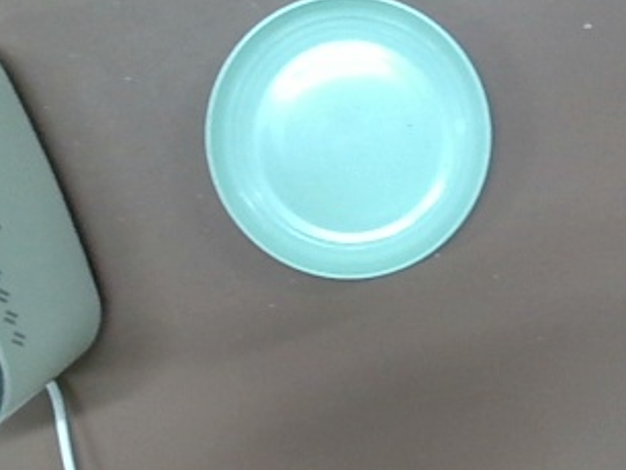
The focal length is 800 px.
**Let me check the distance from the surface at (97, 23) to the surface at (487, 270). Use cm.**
33.5 cm

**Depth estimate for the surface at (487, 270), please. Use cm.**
58.7 cm

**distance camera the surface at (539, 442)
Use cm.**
60.5 cm

